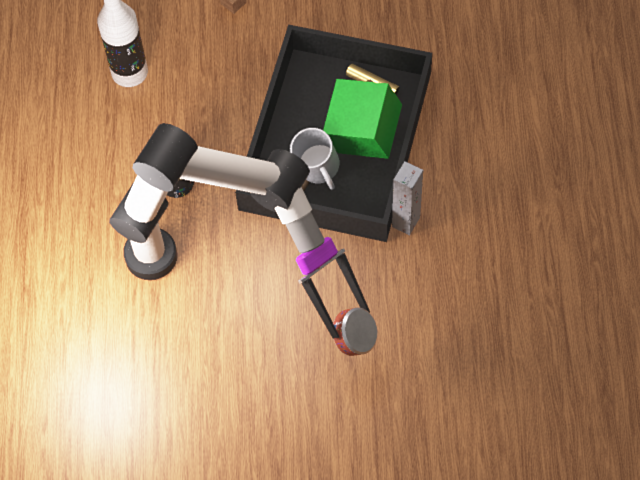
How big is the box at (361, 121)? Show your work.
Actual size ≈ 14.7 cm
Opposite edges: (353, 154), (371, 82)
Apparent size = √((371 - 353)² + (154 - 82)²) = 74 px
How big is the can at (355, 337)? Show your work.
Actual size ≈ 8.2 cm
Opposite edges: (354, 308), (356, 354)
Apparent size = √((356 - 354)² + (354 - 308)²) = 46 px
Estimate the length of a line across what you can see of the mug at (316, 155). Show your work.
Actual size ≈ 12.9 cm
Opposite edges: (302, 130), (334, 187)
Apparent size = √((334 - 302)² + (187 - 130)²) = 65 px
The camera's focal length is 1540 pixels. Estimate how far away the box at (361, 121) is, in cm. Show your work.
Depth = focal length · actual size / apparent size = 1540 · 14.7 / 74 = 305.9 cm
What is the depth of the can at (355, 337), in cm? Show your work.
Depth = focal length · actual size / apparent size = 1540 · 8.2 / 46 = 274.5 cm
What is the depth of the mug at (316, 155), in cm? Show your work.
Depth = focal length · actual size / apparent size = 1540 · 12.9 / 65 = 305.6 cm
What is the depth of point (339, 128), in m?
2.961
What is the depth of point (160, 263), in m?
2.944
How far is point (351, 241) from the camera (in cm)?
299.4
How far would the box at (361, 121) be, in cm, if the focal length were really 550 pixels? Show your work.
Depth = focal length · actual size / apparent size = 550 · 14.7 / 74 = 109.3 cm
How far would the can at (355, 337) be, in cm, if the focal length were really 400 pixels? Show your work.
Depth = focal length · actual size / apparent size = 400 · 8.2 / 46 = 71.3 cm
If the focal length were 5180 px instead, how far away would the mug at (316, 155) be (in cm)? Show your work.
Depth = focal length · actual size / apparent size = 5180 · 12.9 / 65 = 1028.0 cm
